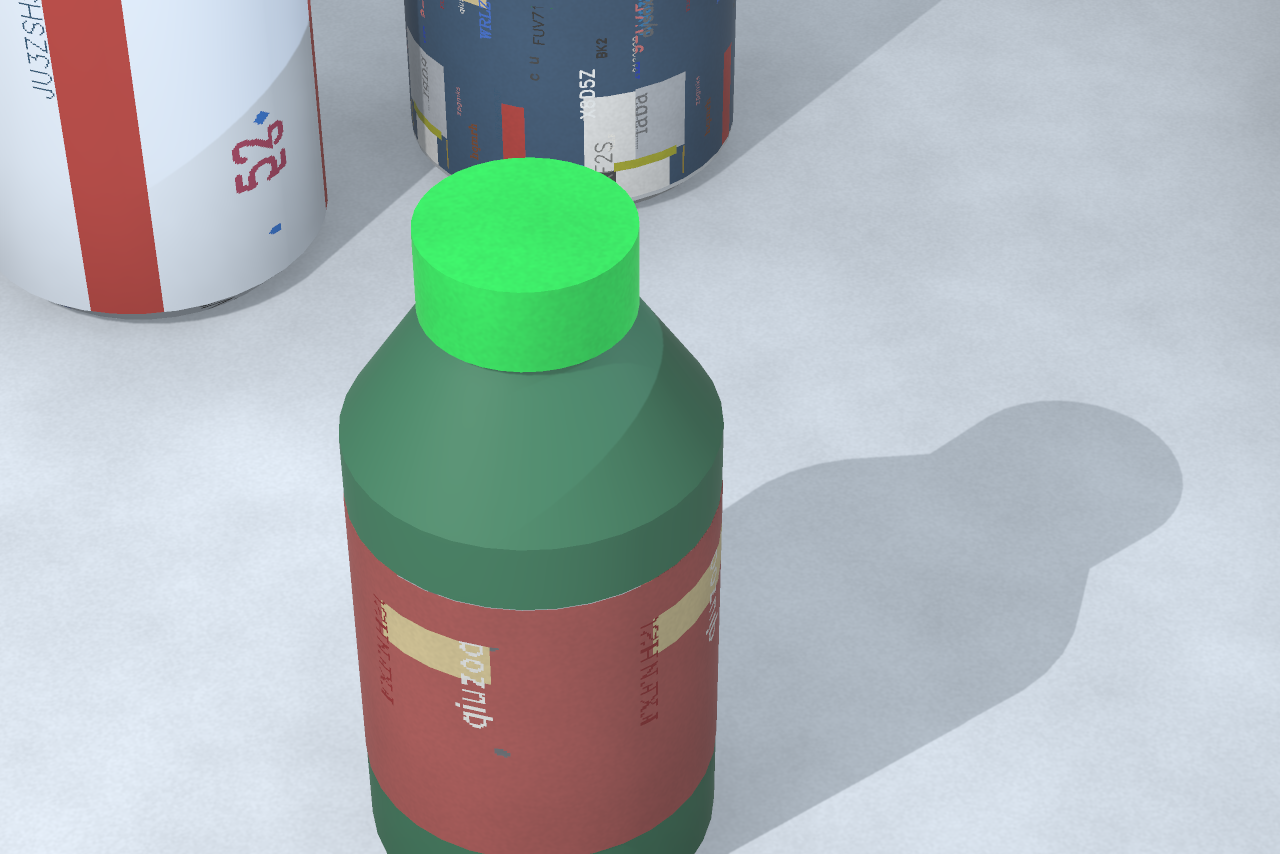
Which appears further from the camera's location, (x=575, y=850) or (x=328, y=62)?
(x=328, y=62)

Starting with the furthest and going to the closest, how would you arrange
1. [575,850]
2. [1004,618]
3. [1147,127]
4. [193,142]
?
[1147,127], [193,142], [1004,618], [575,850]

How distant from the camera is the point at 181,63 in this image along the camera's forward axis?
19.22 inches

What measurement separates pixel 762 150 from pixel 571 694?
21.1 centimetres

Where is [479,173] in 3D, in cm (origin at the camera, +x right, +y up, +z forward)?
(-2.2, 3.4, 37.4)

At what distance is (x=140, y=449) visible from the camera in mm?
500

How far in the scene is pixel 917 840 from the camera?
0.429m

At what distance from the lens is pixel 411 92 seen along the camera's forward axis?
56.1 cm

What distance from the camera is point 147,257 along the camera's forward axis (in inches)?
20.15

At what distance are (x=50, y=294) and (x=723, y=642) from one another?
150 mm

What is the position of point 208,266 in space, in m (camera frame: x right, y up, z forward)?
(-0.080, 0.030, 0.517)

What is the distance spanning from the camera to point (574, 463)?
366mm

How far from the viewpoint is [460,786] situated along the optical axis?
400mm

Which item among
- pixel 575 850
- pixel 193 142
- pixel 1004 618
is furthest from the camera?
pixel 193 142

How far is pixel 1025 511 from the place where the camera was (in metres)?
0.487

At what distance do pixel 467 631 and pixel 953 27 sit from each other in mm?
272

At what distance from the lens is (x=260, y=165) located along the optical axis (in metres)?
0.512

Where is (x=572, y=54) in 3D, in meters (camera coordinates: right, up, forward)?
(-0.013, 0.070, 0.526)

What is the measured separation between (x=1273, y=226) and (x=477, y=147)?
0.158m

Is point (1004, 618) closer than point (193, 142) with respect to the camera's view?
Yes

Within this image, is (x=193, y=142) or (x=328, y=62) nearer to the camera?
(x=193, y=142)

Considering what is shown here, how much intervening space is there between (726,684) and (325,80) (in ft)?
0.642

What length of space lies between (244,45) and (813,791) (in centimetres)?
16.8
